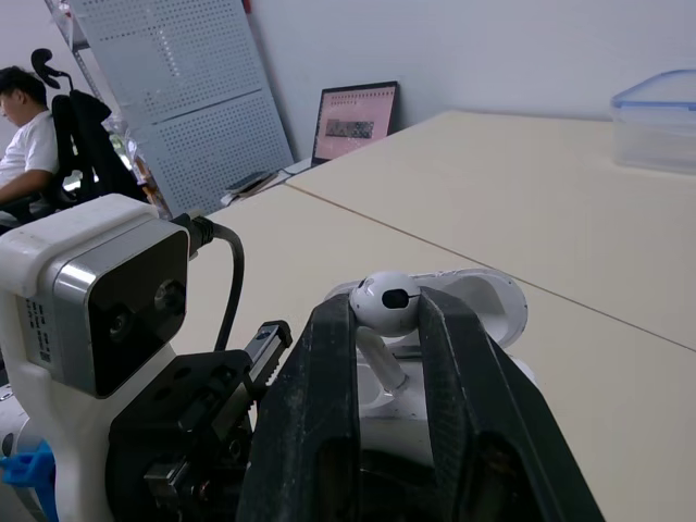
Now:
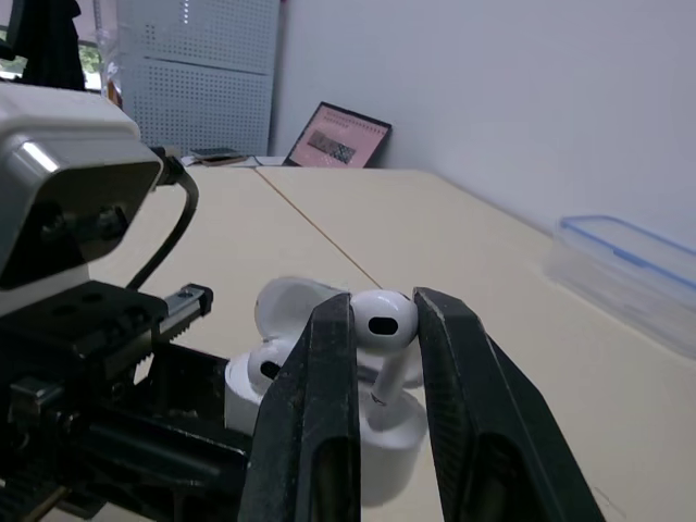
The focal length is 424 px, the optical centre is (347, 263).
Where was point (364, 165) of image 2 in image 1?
[387, 133]
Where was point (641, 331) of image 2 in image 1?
out of view
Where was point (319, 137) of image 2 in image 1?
[334, 124]
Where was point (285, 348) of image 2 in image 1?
hidden
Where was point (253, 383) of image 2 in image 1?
hidden
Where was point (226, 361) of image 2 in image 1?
hidden
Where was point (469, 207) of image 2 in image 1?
[507, 128]
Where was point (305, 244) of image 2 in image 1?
[358, 236]
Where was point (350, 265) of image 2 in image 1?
[409, 239]
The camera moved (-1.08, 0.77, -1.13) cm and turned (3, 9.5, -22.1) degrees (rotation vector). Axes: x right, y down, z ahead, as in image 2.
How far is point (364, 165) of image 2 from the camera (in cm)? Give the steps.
In image 1: (387, 133)
Lens distortion: small
Without the rotation = (387, 133) rotated by (-3, -9.5, 22.1) degrees = (359, 168)
Disparity in x = 359 - 364 = -5 px, too small to triangulate
Depth ≈ 98.4 cm
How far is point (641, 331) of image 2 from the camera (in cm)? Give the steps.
In image 1: out of view, so can't triangulate
Depth ≈ 46.3 cm
